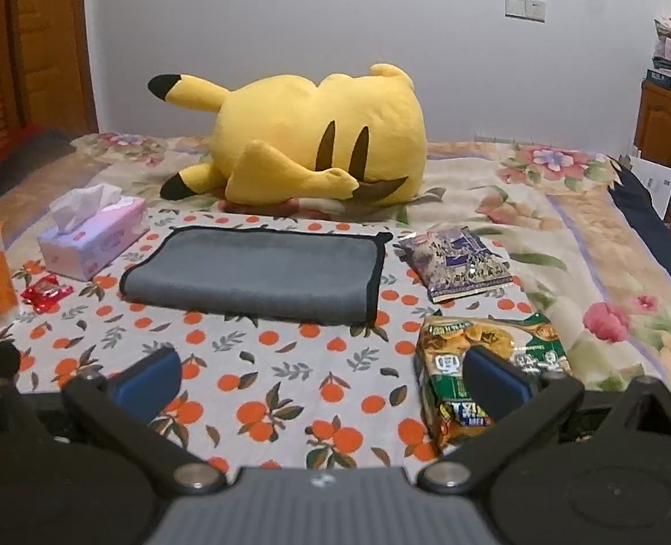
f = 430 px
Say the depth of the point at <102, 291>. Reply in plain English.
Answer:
From the viewpoint of this photo, the point at <102, 291> is 480 millimetres away.
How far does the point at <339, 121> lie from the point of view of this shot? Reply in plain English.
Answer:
From the look of it, the point at <339, 121> is 668 millimetres from the camera.
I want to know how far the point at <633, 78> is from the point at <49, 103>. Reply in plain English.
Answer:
The Euclidean distance from the point at <633, 78> to the point at <49, 103> measures 2544 millimetres.
